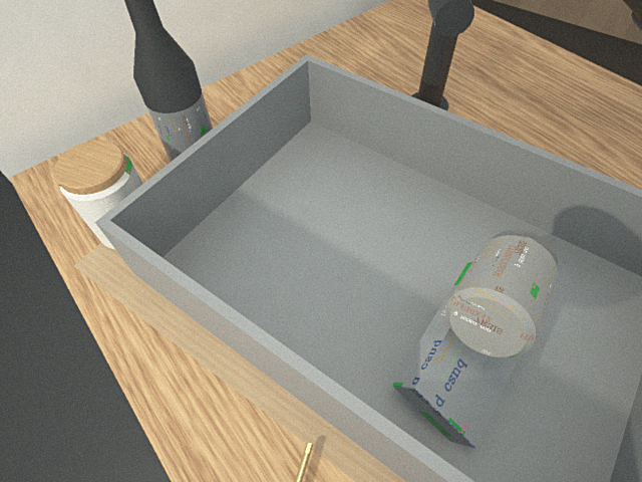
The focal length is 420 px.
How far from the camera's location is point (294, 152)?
703 mm

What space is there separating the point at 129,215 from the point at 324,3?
0.699 m

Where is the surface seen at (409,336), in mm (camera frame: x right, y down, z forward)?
(109, 117, 518)

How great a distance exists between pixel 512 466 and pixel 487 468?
0.026 m

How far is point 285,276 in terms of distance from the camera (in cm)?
56.9

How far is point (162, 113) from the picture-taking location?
21.25 inches

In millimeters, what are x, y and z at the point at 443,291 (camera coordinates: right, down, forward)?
(161, 66, 552)

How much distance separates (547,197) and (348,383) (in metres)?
0.357

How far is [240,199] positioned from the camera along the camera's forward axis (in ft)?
2.123

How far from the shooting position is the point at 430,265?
574mm

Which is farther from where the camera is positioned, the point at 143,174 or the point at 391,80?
the point at 391,80

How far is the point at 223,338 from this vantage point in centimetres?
50.4

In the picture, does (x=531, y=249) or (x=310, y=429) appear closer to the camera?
(x=531, y=249)

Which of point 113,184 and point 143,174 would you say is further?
point 143,174

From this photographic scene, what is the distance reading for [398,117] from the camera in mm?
620

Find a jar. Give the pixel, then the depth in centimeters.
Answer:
(95, 180), 49.8 centimeters

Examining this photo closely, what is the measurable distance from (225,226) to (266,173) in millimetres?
118

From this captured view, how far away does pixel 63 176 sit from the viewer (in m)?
0.502
